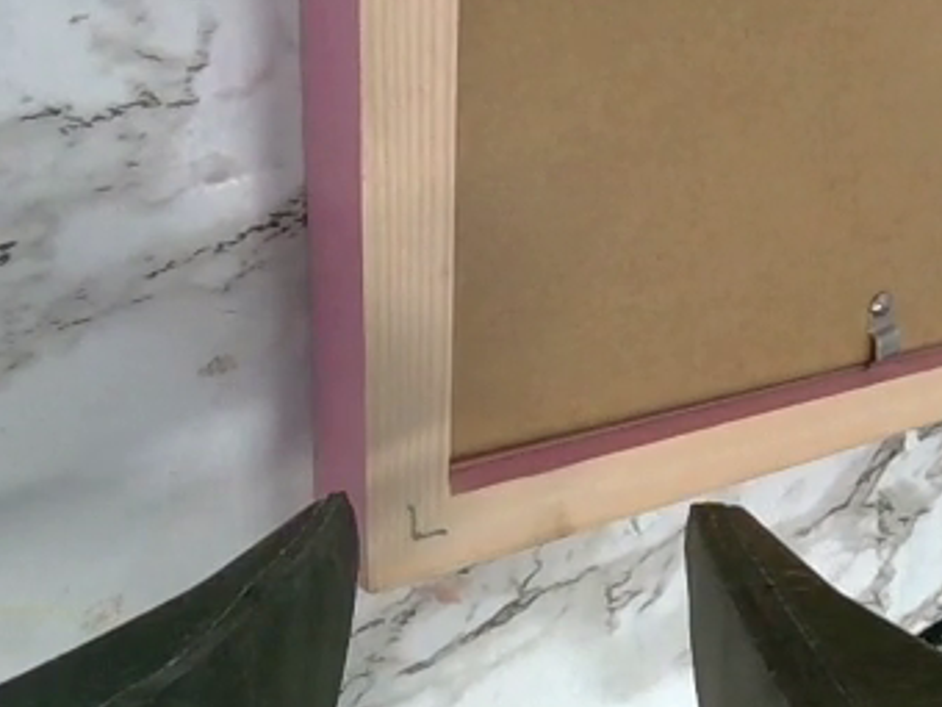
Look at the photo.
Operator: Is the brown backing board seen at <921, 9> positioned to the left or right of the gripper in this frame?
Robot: Going by the photo, right.
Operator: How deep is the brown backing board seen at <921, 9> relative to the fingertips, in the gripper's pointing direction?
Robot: That'd be 0.12 m.
